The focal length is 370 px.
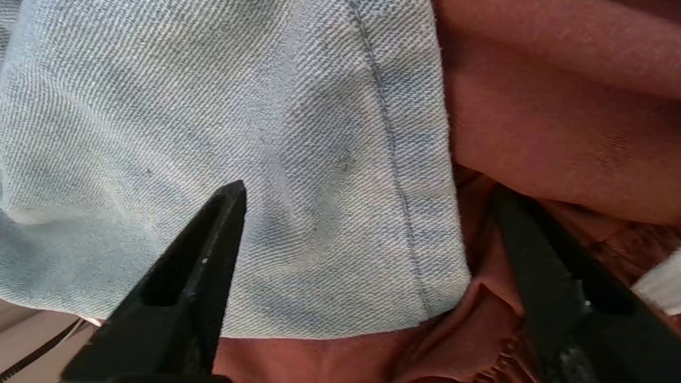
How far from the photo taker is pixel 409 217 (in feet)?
0.358

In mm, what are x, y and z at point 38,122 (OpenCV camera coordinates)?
(-105, -24, 128)

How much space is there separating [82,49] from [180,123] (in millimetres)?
34

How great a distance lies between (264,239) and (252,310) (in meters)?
0.028

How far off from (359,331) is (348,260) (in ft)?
0.088

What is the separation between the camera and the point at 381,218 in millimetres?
112

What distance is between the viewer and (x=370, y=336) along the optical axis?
0.420 ft

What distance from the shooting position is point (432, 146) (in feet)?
0.327

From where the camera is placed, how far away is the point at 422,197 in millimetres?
106

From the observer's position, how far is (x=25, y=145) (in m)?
0.134

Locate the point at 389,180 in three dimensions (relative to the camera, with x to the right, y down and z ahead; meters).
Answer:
(0.014, -0.003, 0.107)

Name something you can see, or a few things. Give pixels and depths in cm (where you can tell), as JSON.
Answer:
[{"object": "denim", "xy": [339, 216], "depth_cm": 12.0}, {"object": "brown cloth", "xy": [544, 101]}]

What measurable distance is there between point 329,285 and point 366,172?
4.5 cm

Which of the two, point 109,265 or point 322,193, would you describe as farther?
point 109,265

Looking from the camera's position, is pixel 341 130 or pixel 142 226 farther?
pixel 142 226

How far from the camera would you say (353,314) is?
0.128 metres

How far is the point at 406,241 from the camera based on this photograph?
11.1 centimetres
